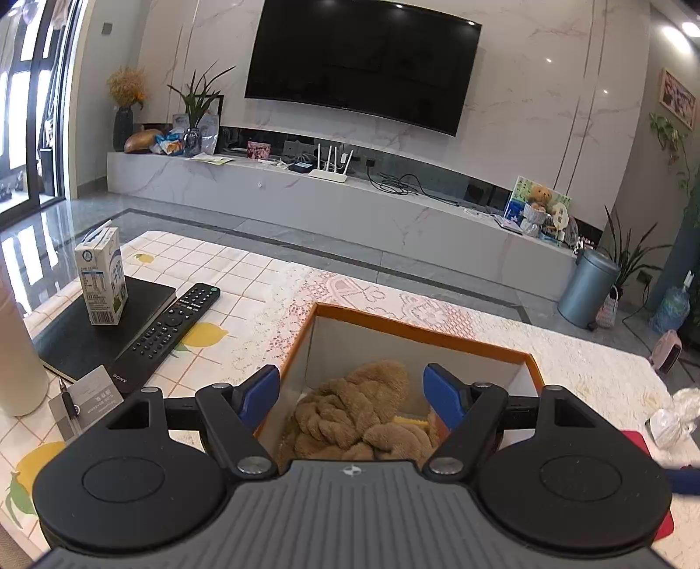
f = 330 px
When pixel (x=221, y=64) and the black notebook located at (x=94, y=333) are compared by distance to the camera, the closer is the black notebook located at (x=94, y=333).
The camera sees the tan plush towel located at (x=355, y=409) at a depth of 240 mm.
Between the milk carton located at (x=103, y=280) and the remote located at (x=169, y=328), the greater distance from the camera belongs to the remote.
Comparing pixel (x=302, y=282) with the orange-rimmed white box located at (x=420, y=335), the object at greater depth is pixel (x=302, y=282).
